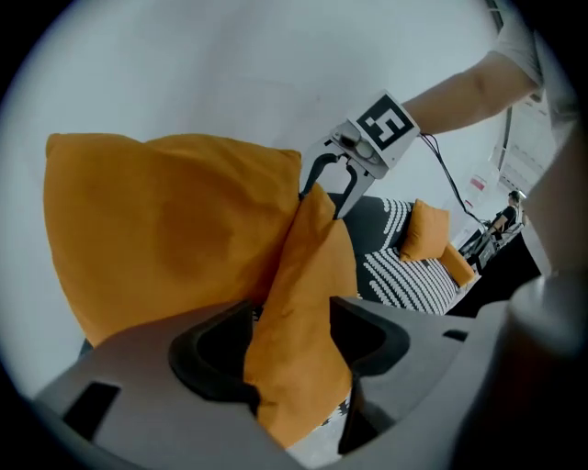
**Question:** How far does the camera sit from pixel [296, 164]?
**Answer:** Approximately 32 cm

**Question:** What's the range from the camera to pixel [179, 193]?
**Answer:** Approximately 15 cm

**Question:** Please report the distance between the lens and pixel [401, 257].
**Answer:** Approximately 75 cm

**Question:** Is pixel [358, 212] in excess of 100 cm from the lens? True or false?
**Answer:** False

